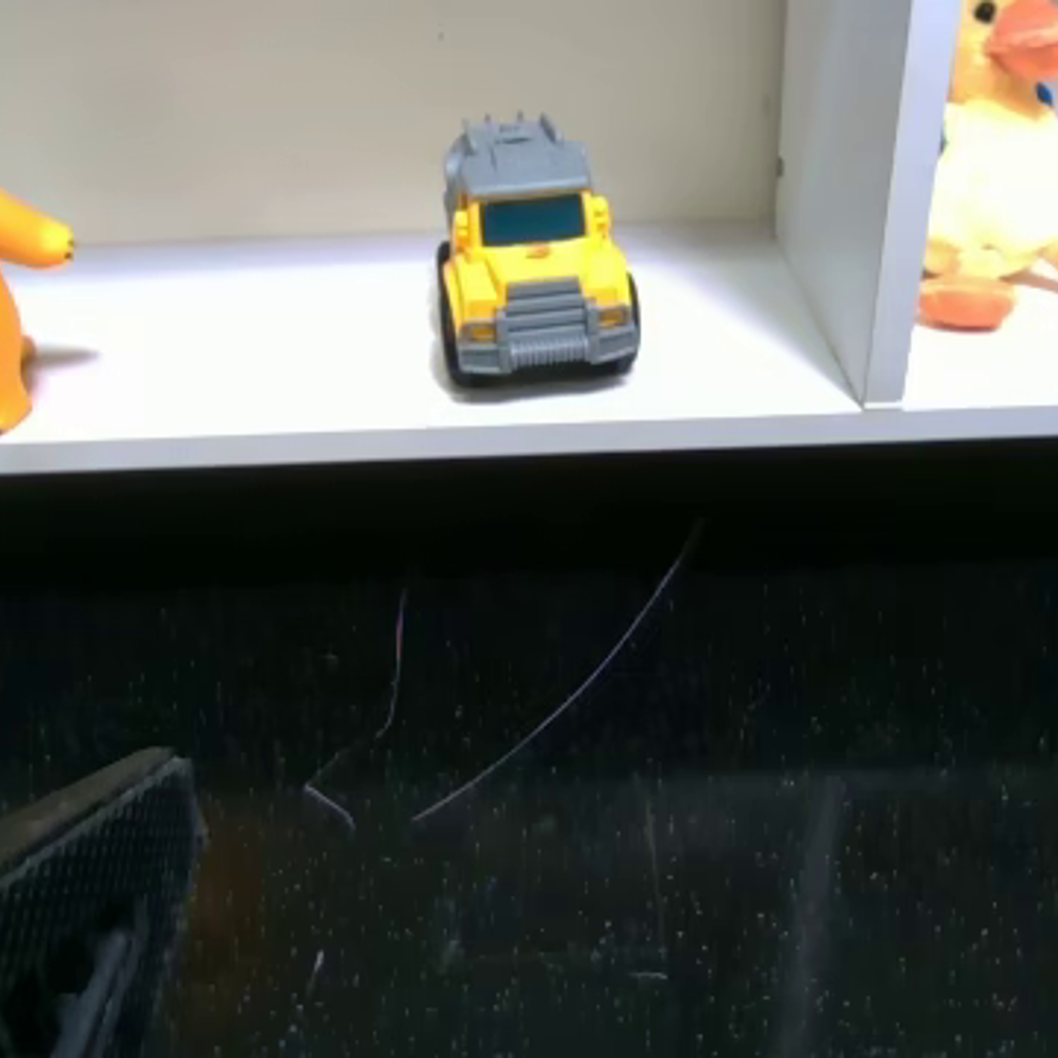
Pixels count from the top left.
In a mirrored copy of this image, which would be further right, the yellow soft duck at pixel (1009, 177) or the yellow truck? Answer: The yellow truck.
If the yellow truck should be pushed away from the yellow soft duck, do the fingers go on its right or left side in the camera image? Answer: Right.
